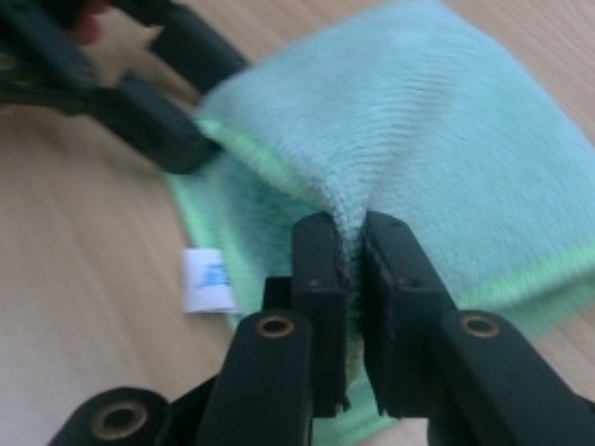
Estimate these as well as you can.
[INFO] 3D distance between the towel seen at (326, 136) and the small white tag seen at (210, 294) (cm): 5.6
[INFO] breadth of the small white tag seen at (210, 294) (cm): 1.3
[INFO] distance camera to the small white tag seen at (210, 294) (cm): 13.6
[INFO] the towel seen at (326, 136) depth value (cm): 12.4
